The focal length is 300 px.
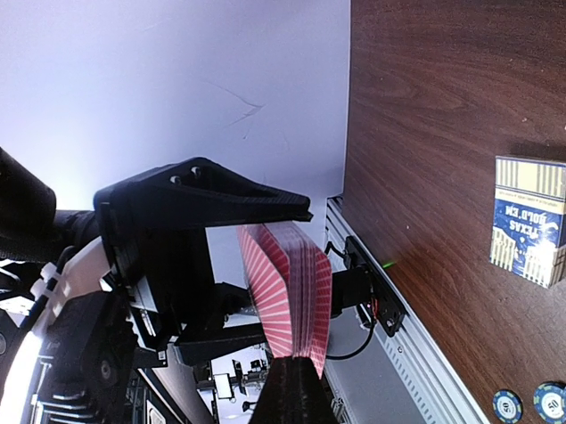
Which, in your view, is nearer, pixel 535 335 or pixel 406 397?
pixel 535 335

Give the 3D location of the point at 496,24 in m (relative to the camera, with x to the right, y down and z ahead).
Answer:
(0.176, -0.154, 0.171)

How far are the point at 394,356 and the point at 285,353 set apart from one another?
15.72 inches

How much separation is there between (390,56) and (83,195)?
596 mm

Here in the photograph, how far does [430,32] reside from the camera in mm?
252

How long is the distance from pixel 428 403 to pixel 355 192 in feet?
1.20

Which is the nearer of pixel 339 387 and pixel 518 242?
pixel 518 242

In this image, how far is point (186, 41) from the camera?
1.384 feet

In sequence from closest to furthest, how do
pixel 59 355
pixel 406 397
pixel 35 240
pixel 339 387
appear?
pixel 59 355
pixel 35 240
pixel 406 397
pixel 339 387

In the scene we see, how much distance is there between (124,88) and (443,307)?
0.58 metres

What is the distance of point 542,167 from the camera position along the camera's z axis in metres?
0.15

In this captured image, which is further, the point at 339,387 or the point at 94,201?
the point at 339,387

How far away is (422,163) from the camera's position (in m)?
0.32

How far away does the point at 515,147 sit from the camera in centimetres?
19.0

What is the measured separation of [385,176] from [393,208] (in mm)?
47

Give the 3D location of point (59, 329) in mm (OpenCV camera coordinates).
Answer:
(-80, 42, 82)

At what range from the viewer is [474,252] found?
10.04 inches

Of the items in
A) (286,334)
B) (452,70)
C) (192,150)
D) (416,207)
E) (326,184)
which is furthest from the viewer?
(326,184)

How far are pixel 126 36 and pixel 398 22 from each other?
41.1cm

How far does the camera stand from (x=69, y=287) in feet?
0.35

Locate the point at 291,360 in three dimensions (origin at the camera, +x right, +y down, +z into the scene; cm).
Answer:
(0.2, 4.6, 8.6)

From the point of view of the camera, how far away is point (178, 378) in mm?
3429

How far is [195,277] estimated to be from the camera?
0.612 feet
